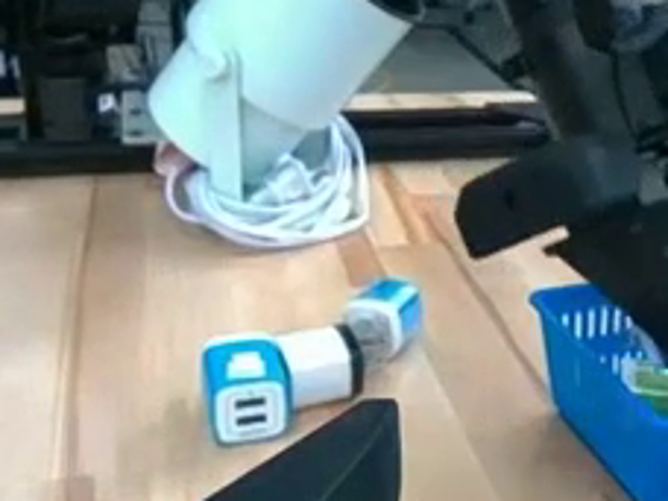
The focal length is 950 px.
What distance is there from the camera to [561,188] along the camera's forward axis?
12.27 inches

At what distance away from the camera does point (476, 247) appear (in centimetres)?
33.7

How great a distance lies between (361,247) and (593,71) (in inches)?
10.91

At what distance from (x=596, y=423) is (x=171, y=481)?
0.175 meters

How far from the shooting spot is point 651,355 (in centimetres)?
38.7

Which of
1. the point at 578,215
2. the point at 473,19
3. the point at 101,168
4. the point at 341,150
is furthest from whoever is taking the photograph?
the point at 473,19

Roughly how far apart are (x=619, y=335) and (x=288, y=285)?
0.665ft

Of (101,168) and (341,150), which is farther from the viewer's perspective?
(101,168)

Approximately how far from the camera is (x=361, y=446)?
9.3cm

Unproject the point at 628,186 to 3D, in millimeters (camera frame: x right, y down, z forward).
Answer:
(101, -23, 320)

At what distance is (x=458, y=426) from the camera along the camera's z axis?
43.3 centimetres

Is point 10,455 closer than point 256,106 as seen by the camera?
Yes

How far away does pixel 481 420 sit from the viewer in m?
0.437

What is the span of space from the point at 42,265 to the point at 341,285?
0.171m

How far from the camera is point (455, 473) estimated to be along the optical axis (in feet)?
1.319

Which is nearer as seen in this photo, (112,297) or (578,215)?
(578,215)

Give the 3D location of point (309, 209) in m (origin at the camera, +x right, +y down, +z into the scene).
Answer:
(-0.013, -0.025, 0.617)

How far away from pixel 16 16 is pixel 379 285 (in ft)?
1.059

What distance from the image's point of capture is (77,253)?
608 mm

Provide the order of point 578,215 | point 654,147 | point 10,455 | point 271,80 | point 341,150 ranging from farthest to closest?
point 341,150
point 271,80
point 10,455
point 654,147
point 578,215

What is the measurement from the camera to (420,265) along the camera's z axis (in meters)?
0.587

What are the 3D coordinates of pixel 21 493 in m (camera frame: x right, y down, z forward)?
(-0.119, 0.096, 0.407)

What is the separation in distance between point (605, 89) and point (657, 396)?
140mm
